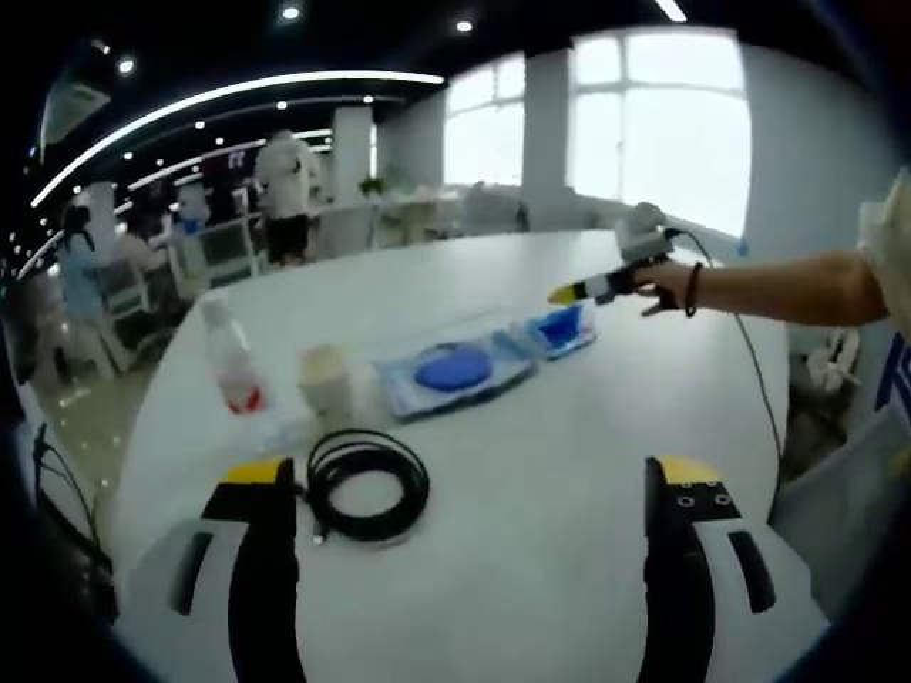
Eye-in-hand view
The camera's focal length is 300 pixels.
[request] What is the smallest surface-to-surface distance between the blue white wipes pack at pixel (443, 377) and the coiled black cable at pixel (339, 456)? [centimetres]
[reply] 3
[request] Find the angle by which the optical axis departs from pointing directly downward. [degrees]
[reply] 59
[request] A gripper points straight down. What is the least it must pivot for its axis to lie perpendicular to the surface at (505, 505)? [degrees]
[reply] 0
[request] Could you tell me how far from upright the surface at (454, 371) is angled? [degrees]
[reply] 88
